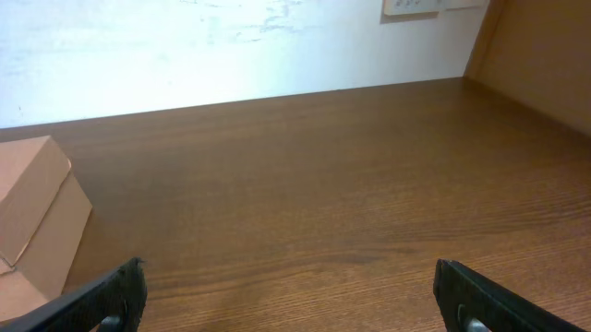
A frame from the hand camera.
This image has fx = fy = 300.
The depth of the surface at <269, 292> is 10in.
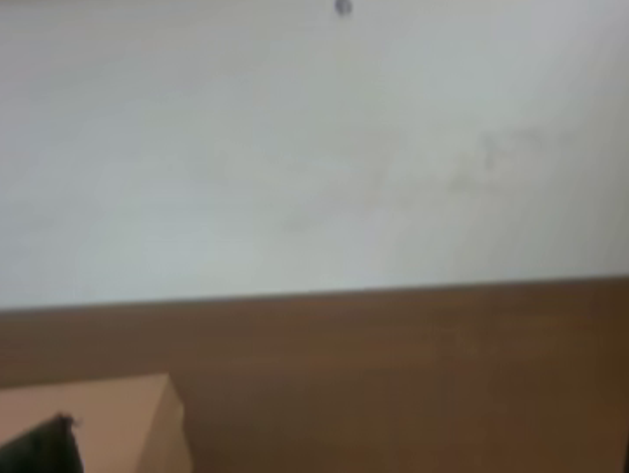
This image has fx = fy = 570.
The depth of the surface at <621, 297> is 25in.
